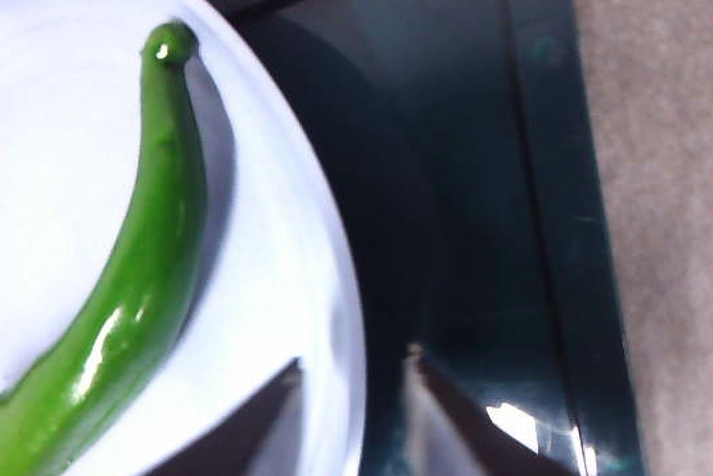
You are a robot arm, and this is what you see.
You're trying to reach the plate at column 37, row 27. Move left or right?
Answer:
Going by the photo, left.
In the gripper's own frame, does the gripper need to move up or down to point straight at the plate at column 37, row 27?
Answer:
It's up in the gripper's frame.
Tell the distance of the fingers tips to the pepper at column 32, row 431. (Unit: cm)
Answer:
My estimate: 8.7 cm.
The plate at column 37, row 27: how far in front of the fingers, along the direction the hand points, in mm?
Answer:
Something like 61 mm.
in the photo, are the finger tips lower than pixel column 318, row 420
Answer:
No.
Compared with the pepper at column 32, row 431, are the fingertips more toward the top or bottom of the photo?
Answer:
The fingertips are closer to the top edge than the pepper at column 32, row 431.
